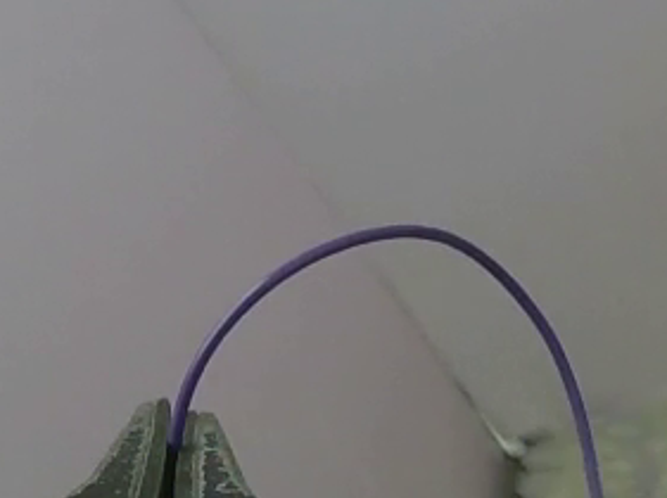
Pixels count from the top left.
Distance from the spot at pixel (345,271) to the spot at pixel (623,489)?
[A] 25 cm
[B] 14 cm
Answer: A
Quick one: depth of the spot at pixel (72,342)?
[A] 82 cm
[B] 21 cm
[C] 42 cm
Answer: C
How far into the scene is the spot at pixel (587,55), counting from the camera?
[A] 40 cm
[B] 84 cm
[C] 58 cm
Answer: C
Find the distance between the spot at pixel (366,155) and the camera.
[A] 64 cm
[B] 114 cm
Answer: A
how far is it the spot at pixel (366,155) to the spot at pixel (238,1)
[A] 3 cm
[B] 6 cm
[C] 13 cm
Answer: C
